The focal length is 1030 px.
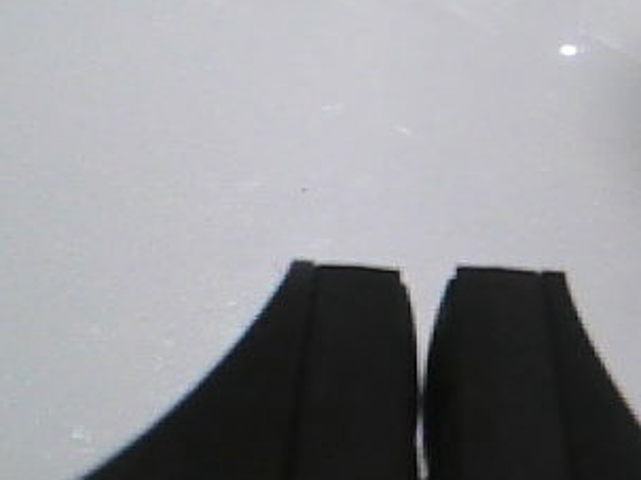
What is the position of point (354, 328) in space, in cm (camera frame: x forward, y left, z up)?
(10.6, -0.3, -0.9)

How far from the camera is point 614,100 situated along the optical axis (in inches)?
19.35

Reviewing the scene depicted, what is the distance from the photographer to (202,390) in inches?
3.70

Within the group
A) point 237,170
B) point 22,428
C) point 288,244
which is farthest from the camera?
point 237,170

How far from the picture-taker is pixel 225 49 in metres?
0.531

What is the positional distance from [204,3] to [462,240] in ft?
0.713

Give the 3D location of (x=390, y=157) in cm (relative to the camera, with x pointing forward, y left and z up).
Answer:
(46.9, -3.1, 3.7)

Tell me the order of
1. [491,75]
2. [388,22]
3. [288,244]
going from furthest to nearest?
1. [388,22]
2. [491,75]
3. [288,244]

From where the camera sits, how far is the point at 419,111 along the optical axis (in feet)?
1.613

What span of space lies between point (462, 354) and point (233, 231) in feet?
1.133

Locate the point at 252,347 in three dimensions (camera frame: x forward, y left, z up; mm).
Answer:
(101, 6, -10)

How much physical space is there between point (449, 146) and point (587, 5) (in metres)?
0.143

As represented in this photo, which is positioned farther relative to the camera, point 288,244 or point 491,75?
point 491,75

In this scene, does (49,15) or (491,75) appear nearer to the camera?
(491,75)

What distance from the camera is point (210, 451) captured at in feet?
0.280

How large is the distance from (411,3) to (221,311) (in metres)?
0.227

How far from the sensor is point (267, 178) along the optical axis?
18.26 inches

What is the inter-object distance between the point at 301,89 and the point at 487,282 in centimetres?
40.1

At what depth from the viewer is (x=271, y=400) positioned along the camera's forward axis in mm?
93

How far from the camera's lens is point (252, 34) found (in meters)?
0.539

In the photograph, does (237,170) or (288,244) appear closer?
(288,244)

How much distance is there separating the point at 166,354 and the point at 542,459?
0.324 m

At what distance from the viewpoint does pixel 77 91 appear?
0.510 metres
